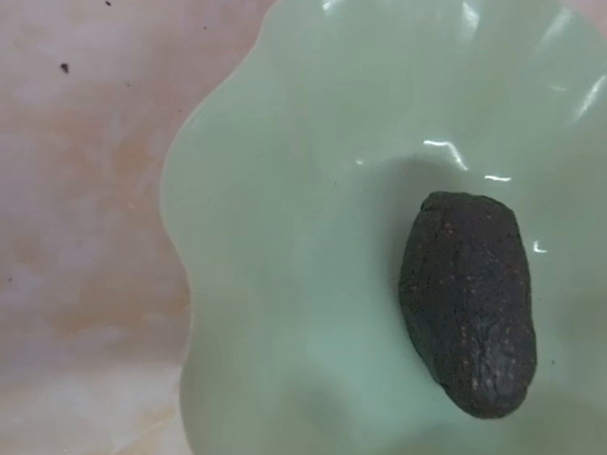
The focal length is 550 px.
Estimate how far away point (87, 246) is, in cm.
21.1
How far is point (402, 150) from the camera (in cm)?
24.9
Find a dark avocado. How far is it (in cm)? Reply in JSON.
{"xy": [463, 287], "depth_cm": 20.5}
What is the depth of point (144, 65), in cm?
23.4
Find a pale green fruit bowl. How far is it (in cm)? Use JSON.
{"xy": [420, 78], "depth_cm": 23.2}
